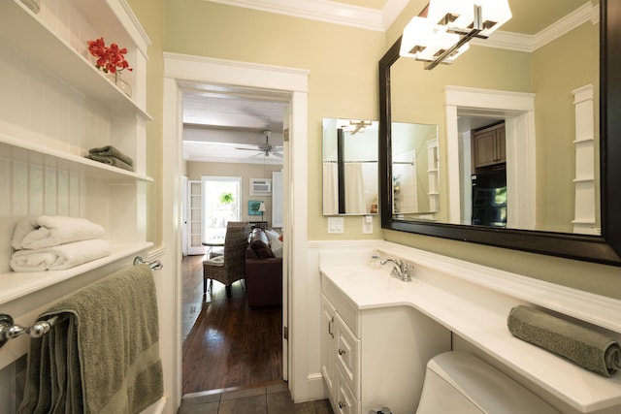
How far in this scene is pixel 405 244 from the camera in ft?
5.34

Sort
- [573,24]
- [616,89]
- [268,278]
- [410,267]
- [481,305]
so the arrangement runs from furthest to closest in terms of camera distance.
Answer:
[268,278] > [410,267] > [481,305] > [573,24] > [616,89]

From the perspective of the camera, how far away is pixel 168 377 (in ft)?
4.83

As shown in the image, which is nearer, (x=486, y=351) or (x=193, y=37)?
(x=486, y=351)

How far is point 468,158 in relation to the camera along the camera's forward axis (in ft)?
3.70

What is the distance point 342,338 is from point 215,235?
5.85 meters

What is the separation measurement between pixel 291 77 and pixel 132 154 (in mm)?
1116

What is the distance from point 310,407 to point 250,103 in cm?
313

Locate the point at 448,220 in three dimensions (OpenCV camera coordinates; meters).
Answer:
(0.74, 0.07, 1.25)

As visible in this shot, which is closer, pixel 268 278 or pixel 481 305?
pixel 481 305

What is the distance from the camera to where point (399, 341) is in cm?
114

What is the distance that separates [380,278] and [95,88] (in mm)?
1688

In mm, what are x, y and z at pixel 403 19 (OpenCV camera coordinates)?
(638, -1289, 1610)

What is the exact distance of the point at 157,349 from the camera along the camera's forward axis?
1.01 m

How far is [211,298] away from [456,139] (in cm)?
351

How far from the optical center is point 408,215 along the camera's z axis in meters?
1.57

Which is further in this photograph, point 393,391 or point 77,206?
point 393,391

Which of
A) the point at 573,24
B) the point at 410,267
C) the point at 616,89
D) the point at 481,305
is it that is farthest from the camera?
the point at 410,267

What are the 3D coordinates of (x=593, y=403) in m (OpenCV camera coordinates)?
(0.65, 0.45, 0.53)

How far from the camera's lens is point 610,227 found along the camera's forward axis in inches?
25.9

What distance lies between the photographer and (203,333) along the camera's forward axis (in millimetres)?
2451

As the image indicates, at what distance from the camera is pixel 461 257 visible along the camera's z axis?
3.90 ft

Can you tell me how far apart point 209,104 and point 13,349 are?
305 centimetres
